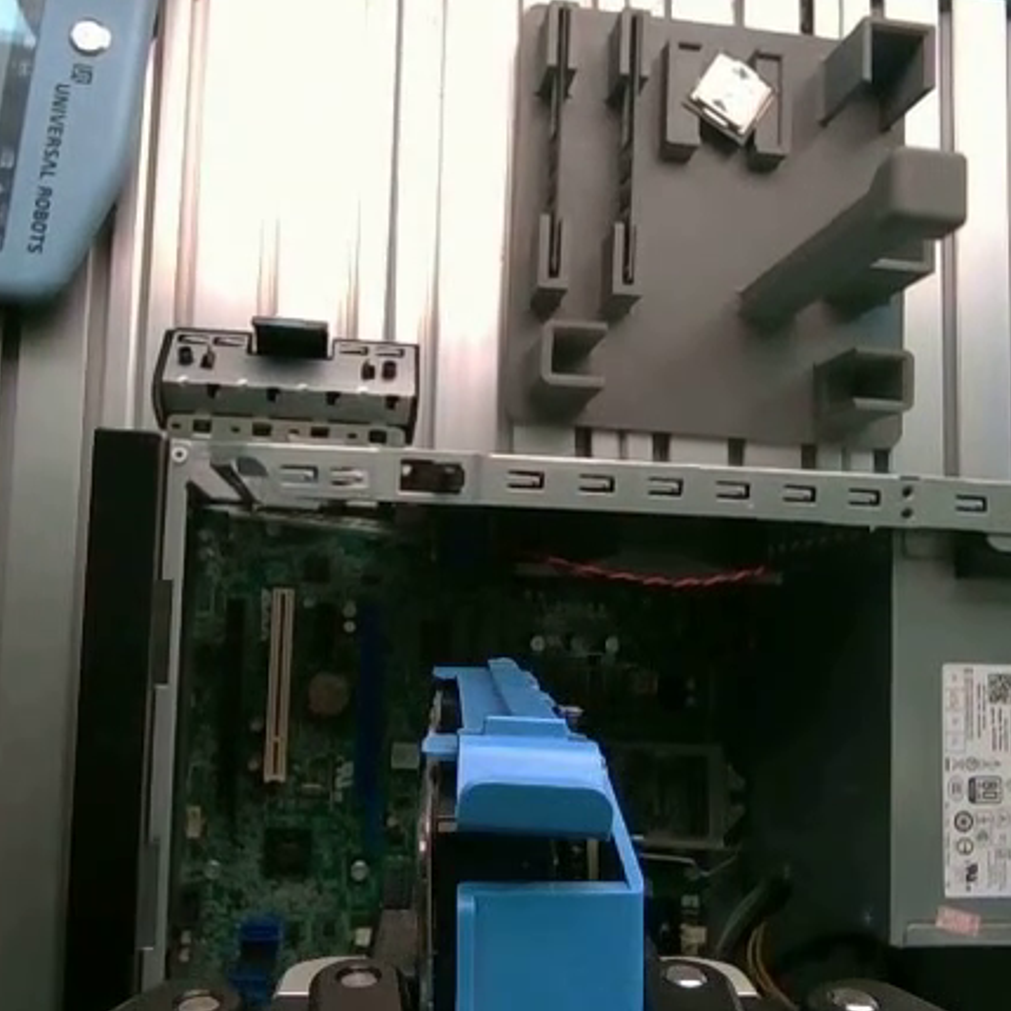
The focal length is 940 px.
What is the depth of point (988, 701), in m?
0.313
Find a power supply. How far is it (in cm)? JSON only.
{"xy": [983, 790], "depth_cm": 31.1}
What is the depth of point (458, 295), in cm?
46.6
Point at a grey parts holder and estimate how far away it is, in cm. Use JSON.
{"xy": [736, 208], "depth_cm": 47.7}
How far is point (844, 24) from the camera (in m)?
0.501
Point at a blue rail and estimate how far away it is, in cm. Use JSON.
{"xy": [540, 906], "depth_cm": 10.9}
